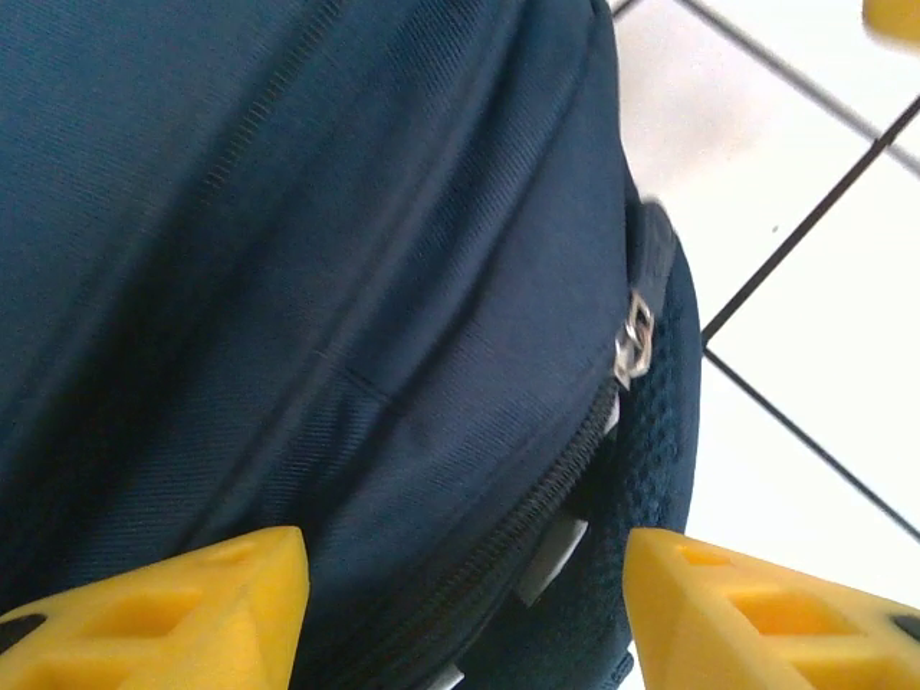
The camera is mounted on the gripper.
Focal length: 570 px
Q1. gripper to the backpack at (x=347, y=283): go left or go right?
A1. left

Q2. By how much should the gripper move forward to bring its tips level with the backpack, in m? Just the number.
A2. 0.023

